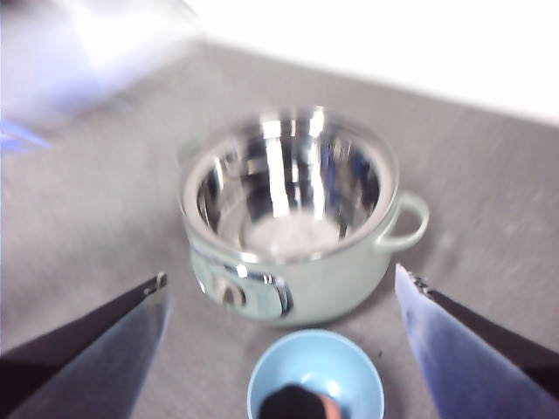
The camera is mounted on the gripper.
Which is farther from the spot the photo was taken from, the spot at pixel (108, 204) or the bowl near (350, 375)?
The spot at pixel (108, 204)
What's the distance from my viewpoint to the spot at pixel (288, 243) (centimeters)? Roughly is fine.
About 50cm
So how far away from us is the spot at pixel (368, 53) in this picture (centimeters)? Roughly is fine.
About 79cm
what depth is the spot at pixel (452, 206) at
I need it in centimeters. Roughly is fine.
About 55cm
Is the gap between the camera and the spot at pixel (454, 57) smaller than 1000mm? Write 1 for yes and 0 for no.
1
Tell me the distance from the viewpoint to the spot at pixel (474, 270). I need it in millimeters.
About 481mm
